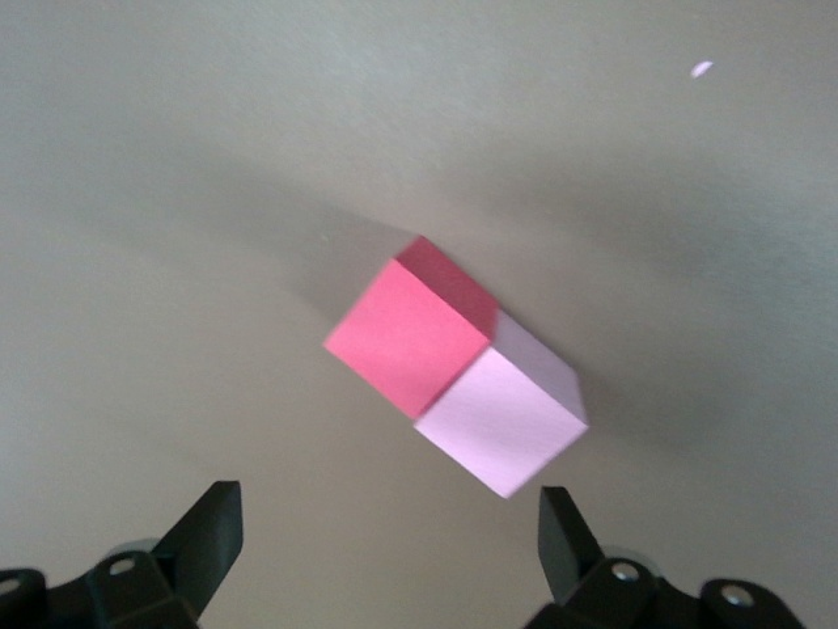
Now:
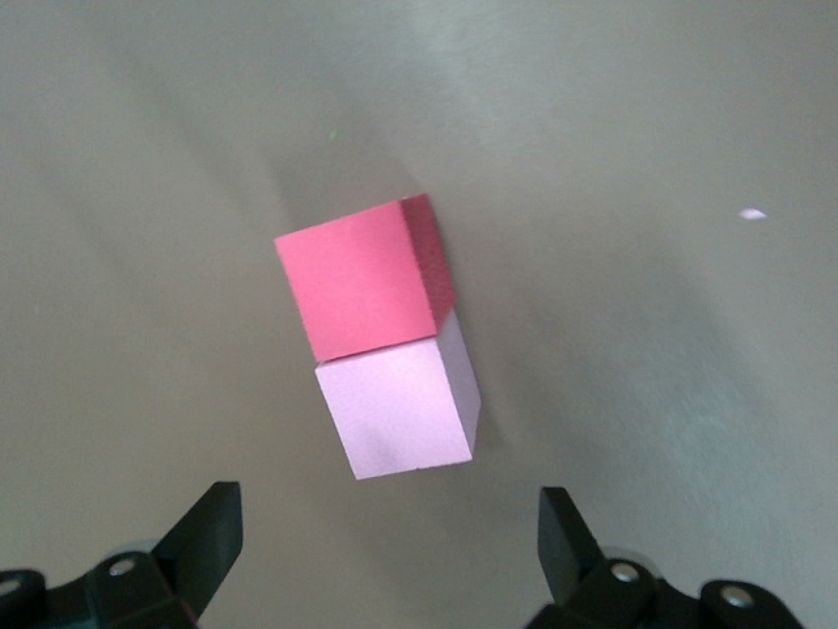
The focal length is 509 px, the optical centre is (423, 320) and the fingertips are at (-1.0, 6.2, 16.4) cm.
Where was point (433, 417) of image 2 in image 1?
[533, 410]
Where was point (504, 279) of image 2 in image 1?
[527, 260]
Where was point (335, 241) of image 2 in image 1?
[368, 317]
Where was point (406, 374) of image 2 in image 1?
[488, 388]
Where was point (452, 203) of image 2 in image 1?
[445, 229]
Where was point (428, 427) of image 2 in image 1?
[535, 420]
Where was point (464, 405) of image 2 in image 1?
[554, 385]
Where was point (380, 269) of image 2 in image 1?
[413, 317]
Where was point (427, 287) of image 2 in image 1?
[459, 309]
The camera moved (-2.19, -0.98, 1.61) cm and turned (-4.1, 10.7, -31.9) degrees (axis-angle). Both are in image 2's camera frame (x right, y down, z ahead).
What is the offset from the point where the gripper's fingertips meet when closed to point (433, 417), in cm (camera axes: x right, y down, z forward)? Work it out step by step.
Match in image 1: (533, 410)
Lens distortion: small
Without the rotation = (533, 410) rotated by (4.1, -10.7, 31.9) degrees = (388, 391)
Parallax in x = 388 - 433 = -45 px
Pixels from centre = 388 - 423 = -35 px
Depth = (focal length × move right - pixels from centre × move ahead) / parallax = (509 × (-2.19) - (-35) × 1.61) / (-45) = (-1114.71 - (-56.35)) / (-45) = -1058.36 / (-45) = 23.5 cm
Right of the camera = (x - centre x) × depth / focal length = (433 - 423) × 23.5 / 509 = 0.5 cm
Down from the camera = (y - centre y) × depth / focal length = (417 - 320) × 23.5 / 509 = 4.5 cm
From the fingertips = (right, down, depth) - fingertips = (0.5, 4.5, 23.5) - (-1.0, 6.2, 16.4) = (1.5, -1.7, 7.1) cm
Between the fingers? no
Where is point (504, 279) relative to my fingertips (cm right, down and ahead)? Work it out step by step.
Match in image 1: (527, 260)
Lens distortion: small
Without the rotation = (527, 260) rotated by (4.1, -10.7, 31.9) degrees = (461, 264)
Parallax in x = 461 - 504 = -43 px
Pixels from centre = 461 - 423 = 38 px
Depth = (focal length × move right - pixels from centre × move ahead) / parallax = (509 × (-2.19) - 38 × 1.61) / (-43) = (-1114.71 - 61.18) / (-43) = -1175.89 / (-43) = 27.3 cm
Right of the camera = (x - centre x) × depth / focal length = (504 - 423) × 27.3 / 509 = 4.3 cm
Down from the camera = (y - centre y) × depth / focal length = (279 - 320) × 27.3 / 509 = -2.2 cm
From the fingertips = (right, down, depth) - fingertips = (4.3, -2.2, 27.3) - (-1.0, 6.2, 16.4) = (5.3, -8.4, 10.9) cm
Between the fingers? no
